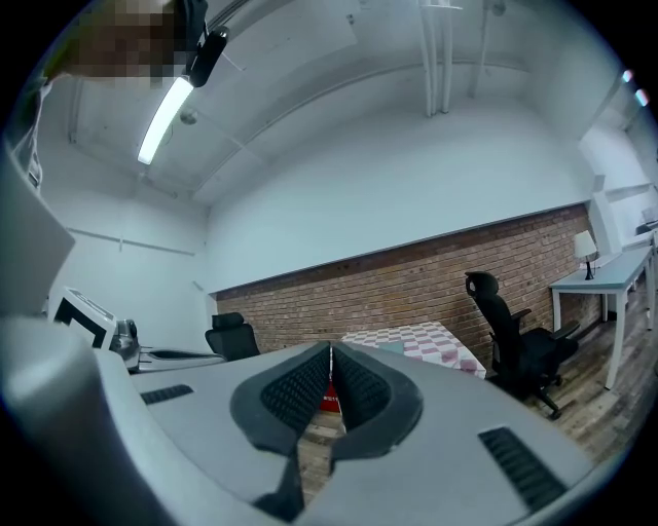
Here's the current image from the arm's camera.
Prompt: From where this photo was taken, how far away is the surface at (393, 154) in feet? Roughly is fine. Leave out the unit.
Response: 4

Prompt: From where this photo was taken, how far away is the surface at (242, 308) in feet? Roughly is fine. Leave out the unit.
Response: 7

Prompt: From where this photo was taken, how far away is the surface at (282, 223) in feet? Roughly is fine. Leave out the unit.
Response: 6

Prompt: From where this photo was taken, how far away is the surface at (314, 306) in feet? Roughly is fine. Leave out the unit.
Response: 5

